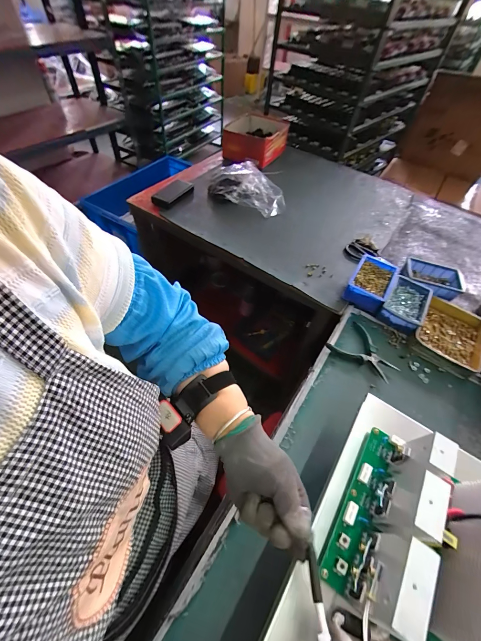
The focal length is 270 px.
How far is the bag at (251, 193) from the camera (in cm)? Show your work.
Edge pixels: (211, 177), (285, 206)
True size across the view ≈ 27.4 cm
Size in pixels = √((285 - 211)² + (206 - 177)²) = 79 px
Distance = focal length · true size / size in pixels = 270 · 27.4 / 79 = 93.6 cm
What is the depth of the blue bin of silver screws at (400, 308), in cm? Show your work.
Edge pixels: (416, 281), (395, 328)
True size across the view ≈ 13.1 cm
Size in pixels = √((416 - 395)² + (328 - 281)²) = 51 px
Distance = focal length · true size / size in pixels = 270 · 13.1 / 51 = 69.4 cm
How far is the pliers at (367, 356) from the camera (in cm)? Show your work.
Edge pixels: (354, 320), (396, 371)
True size across the view ≈ 14.7 cm
Size in pixels = √((396 - 354)² + (371 - 320)²) = 66 px
Distance = focal length · true size / size in pixels = 270 · 14.7 / 66 = 60.1 cm
